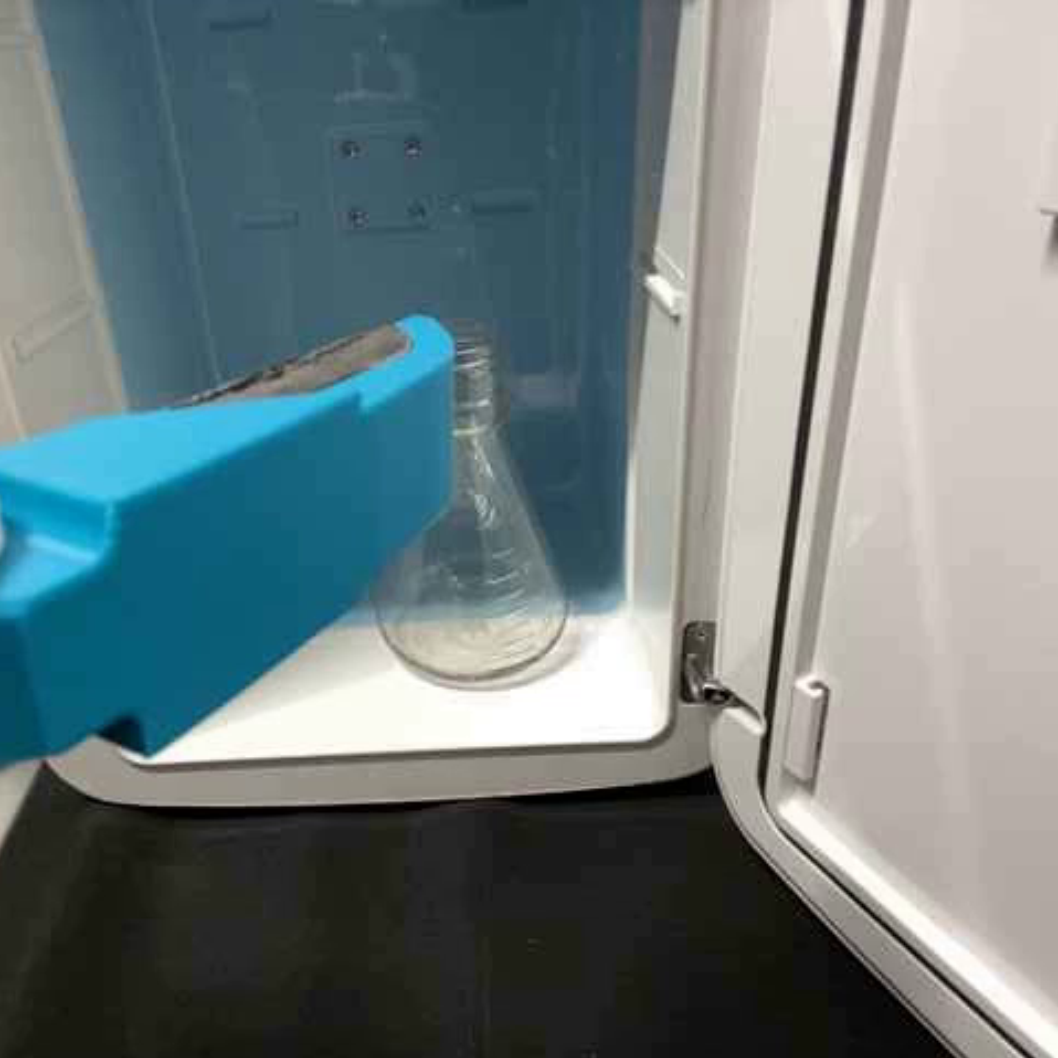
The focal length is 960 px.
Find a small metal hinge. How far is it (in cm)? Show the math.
Position in the image: (701, 685)
Opposite edges: (706, 621), (706, 703)
Apparent size = 703 - 621 = 82 px
Physical size ≈ 2.8 cm
Depth = focal length · physical size / apparent size = 960 · 2.8 / 82 = 32.8 cm
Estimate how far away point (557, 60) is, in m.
0.362
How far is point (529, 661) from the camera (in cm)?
40.2
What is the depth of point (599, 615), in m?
0.422
